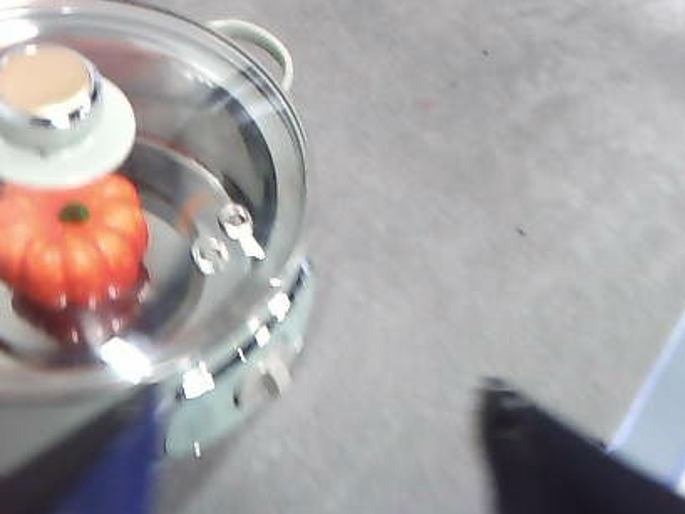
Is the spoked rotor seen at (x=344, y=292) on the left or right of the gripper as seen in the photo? can't see any spoked rotor
Point to the pumpkin. (x=69, y=243)
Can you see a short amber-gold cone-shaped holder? no
